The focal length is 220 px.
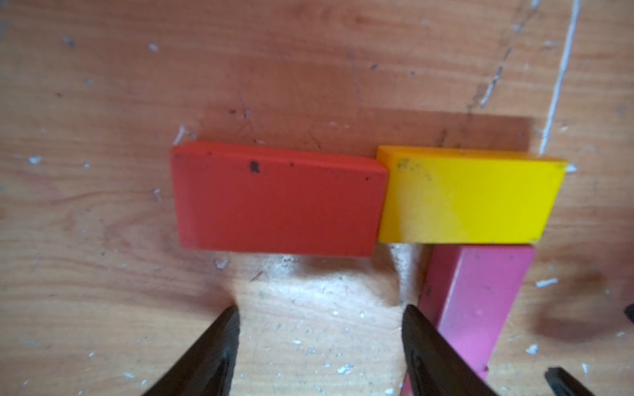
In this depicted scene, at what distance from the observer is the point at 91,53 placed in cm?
6.1

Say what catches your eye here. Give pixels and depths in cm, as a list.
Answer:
- flat yellow rectangular block [470, 199]: 7.0 cm
- flat red rectangular block [278, 202]: 6.4 cm

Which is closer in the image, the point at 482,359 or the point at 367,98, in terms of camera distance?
the point at 367,98

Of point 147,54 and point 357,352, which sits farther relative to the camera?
point 357,352

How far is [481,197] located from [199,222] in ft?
0.285

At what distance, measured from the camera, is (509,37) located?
6.8cm

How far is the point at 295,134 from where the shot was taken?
73 millimetres

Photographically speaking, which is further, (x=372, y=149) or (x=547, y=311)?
(x=547, y=311)

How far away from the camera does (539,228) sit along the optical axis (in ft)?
0.247

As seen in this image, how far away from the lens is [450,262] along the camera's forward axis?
79 mm

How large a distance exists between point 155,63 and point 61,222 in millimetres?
62

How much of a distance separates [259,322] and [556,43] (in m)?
0.143

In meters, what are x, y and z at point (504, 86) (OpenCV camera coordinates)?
(0.060, -0.032, 0.073)

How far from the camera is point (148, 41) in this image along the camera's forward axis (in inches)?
2.41

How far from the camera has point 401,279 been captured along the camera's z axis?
0.095 meters

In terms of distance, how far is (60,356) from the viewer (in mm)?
95

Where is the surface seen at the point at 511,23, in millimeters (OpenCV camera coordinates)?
(58, -48, 67)

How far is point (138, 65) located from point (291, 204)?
57mm
